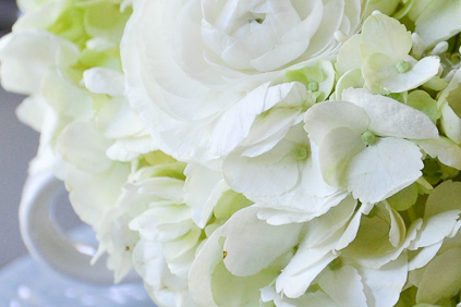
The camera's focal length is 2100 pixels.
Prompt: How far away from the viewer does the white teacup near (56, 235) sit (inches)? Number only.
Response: 19.3

